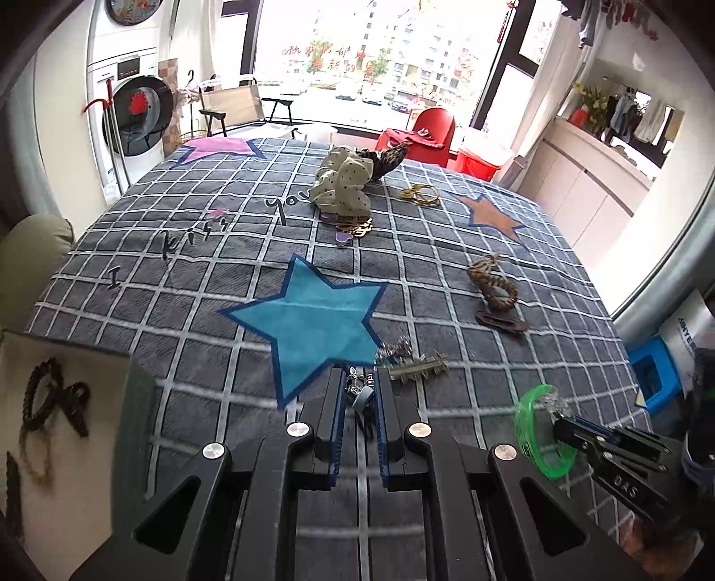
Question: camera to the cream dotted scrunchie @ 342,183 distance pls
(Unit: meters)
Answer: 0.270 meters

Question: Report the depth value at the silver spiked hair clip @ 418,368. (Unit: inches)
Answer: 7.4 inches

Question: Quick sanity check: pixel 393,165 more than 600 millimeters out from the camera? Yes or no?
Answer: No

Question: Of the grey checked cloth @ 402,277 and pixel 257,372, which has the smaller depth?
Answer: Pixel 257,372

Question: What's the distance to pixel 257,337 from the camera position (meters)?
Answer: 0.182 meters

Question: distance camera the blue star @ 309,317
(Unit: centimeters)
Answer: 20.2 centimeters

